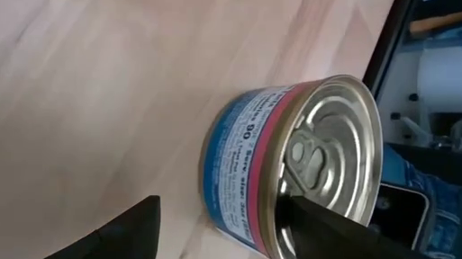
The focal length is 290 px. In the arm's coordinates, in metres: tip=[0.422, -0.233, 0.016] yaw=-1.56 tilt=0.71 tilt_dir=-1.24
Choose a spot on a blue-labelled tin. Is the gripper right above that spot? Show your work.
Blue-labelled tin: pixel (294, 167)
Going straight down, the gripper lands at: (179, 195)
Error right in the image: about 0.021 m
Error up in the image: about 0.016 m
Image right, in the arm's axes = (cos(yaw), sin(yaw)) = (cos(-1.56), sin(-1.56)) = (0.011, -1.000)
Image up, in the arm's axes = (-sin(yaw), cos(yaw)) = (1.000, 0.011)
Move = error right * image right + error up * image up = 0.021 * (0.011, -1.000) + 0.016 * (1.000, 0.011) = (0.016, -0.021) m
New position = tip + move = (0.422, -0.233) + (0.016, -0.021) = (0.438, -0.254) m
Distance to move = sqrt(0.016^2 + (-0.021)^2) = 0.026 m
Lined up (within 0.02 m)? 0.026 >= 0.02, so no
